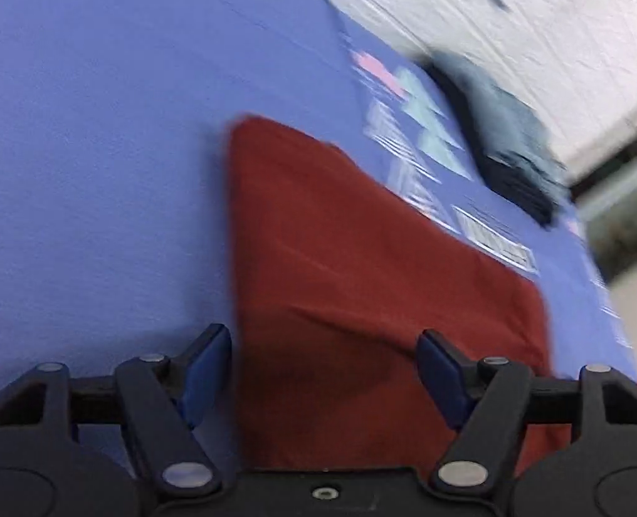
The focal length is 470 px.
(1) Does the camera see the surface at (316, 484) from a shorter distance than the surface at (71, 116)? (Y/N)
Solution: Y
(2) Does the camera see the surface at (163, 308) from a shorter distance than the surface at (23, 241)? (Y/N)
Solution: N
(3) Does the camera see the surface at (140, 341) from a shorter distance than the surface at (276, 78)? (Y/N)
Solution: Y
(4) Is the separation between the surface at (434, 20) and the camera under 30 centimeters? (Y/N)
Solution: N
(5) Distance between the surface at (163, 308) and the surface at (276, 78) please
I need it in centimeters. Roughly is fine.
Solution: Around 19 centimeters
